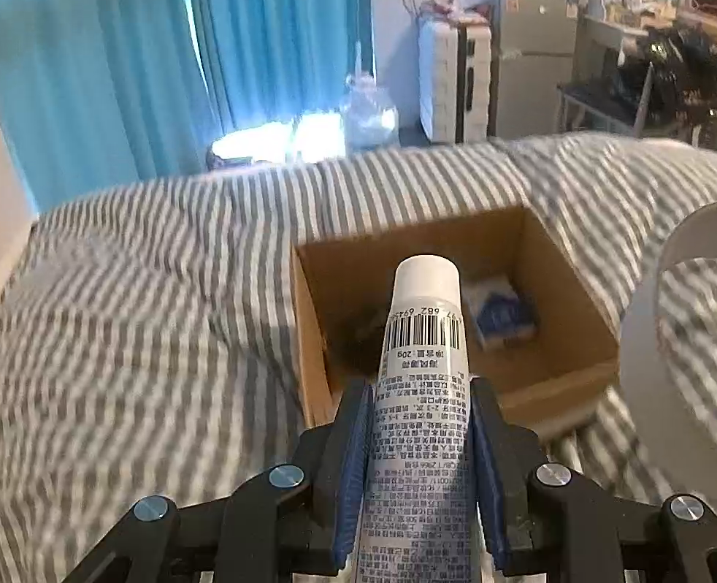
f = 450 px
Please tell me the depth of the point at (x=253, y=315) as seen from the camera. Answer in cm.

~44.6 cm

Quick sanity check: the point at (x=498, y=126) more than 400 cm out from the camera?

No

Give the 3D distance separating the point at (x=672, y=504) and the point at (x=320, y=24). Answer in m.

~2.432 m

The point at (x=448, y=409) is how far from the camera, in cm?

~10.1 cm

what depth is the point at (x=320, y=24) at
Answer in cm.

~202.4 cm

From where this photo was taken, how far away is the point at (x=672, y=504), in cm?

~6.0 cm

